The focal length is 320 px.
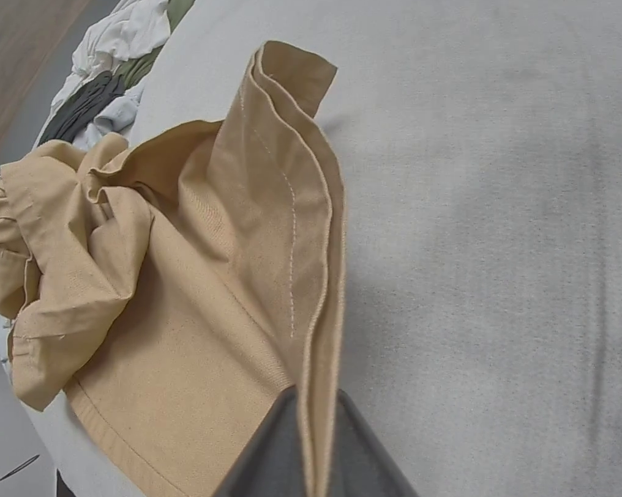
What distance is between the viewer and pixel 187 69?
0.286m

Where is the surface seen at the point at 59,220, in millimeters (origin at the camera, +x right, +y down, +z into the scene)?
(-152, -15, 161)

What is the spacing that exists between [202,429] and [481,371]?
4.58 inches

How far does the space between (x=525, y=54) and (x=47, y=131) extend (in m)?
0.646

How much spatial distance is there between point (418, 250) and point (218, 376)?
3.88 inches

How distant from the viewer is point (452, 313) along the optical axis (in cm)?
10.9

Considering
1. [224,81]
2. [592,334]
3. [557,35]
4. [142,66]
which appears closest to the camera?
[592,334]

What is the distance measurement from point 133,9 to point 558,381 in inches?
25.21

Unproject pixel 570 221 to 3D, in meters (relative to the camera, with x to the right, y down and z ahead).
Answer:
(0.093, -0.008, 0.094)

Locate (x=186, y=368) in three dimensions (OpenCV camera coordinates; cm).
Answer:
(-5.9, 5.8, 14.1)

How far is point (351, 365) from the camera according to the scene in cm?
12.3

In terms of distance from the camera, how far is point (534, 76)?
0.112 meters

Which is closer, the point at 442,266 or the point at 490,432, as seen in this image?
the point at 490,432

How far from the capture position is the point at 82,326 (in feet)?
0.473

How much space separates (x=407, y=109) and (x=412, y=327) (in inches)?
4.03

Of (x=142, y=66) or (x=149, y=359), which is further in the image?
(x=142, y=66)

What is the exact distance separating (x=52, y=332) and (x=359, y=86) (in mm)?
217

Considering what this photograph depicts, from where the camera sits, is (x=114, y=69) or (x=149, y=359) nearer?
(x=149, y=359)

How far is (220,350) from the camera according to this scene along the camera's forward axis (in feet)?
0.431

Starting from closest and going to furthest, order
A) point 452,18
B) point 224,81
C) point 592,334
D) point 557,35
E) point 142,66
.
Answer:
point 592,334, point 557,35, point 452,18, point 224,81, point 142,66

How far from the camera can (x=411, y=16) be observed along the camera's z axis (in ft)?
0.515

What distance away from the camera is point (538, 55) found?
11.2cm

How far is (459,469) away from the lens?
0.090 metres
